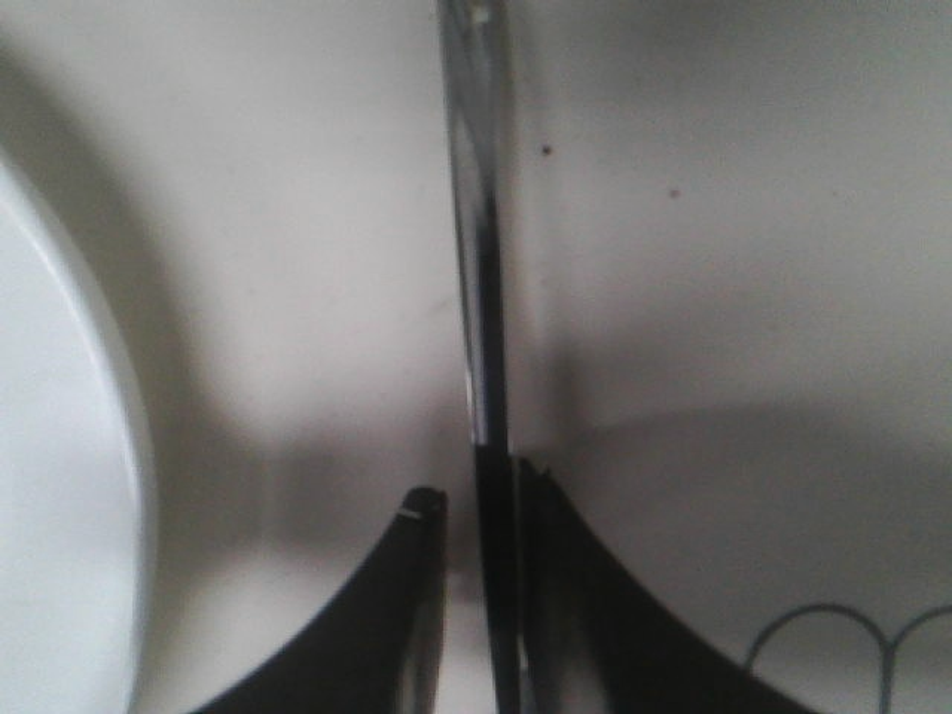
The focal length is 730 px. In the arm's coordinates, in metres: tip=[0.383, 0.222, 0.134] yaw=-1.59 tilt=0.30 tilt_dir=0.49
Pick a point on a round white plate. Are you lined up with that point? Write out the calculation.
Round white plate: pixel (75, 445)
Going straight down, the gripper lands at: (498, 517)
Gap right in the image ~ -0.072 m
Gap up in the image ~ 0.015 m
Image right, in the arm's axes = (cos(yaw), sin(yaw)) = (cos(-1.59), sin(-1.59)) = (-0.019, -1.000)
Image up, in the arm's axes = (-sin(yaw), cos(yaw)) = (1.000, -0.019)
Move = gap right * image right + gap up * image up = -0.072 * (-0.019, -1.000) + 0.015 * (1.000, -0.019) = (0.016, 0.072) m
Goal = tip + move = (0.383, 0.222) + (0.016, 0.072) = (0.399, 0.294) m
Distance to move = sqrt(0.016**2 + 0.072**2) = 0.074 m
Lined up (within 0.02 m)? 0.074 >= 0.02, so no
